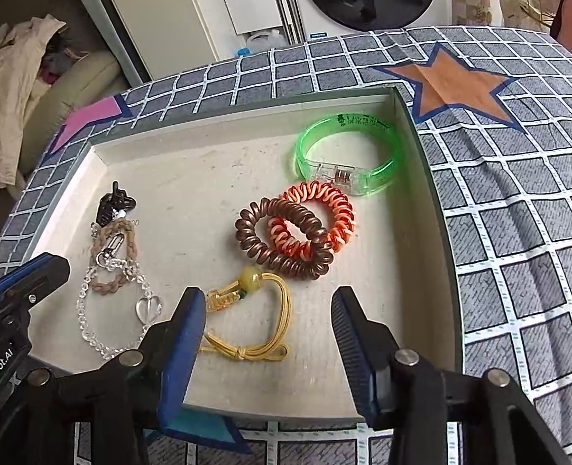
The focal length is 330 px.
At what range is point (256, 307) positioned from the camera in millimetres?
177

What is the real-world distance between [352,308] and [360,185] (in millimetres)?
112

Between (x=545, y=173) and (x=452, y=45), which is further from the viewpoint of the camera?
(x=452, y=45)

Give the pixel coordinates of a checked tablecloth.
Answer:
(565, 223)

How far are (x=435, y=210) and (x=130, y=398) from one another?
0.152 meters

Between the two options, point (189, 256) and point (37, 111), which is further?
point (37, 111)

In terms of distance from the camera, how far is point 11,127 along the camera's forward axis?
69.0 cm

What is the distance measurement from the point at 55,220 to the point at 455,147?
1.100 feet

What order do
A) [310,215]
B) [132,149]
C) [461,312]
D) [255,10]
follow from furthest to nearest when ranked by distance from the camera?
[255,10], [132,149], [310,215], [461,312]

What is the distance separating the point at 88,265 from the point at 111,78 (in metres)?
0.977

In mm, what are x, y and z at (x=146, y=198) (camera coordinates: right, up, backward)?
(-114, 27, -250)

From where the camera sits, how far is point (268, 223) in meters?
0.195

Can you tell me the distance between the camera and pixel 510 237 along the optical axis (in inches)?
6.49

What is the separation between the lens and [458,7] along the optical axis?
915 millimetres

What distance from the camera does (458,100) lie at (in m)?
0.245

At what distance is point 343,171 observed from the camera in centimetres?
19.9

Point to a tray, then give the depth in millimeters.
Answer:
(432, 225), 156 millimeters

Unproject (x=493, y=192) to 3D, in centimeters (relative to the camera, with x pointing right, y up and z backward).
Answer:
(13.9, 2.5, -18.5)

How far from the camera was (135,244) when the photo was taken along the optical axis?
0.718 ft
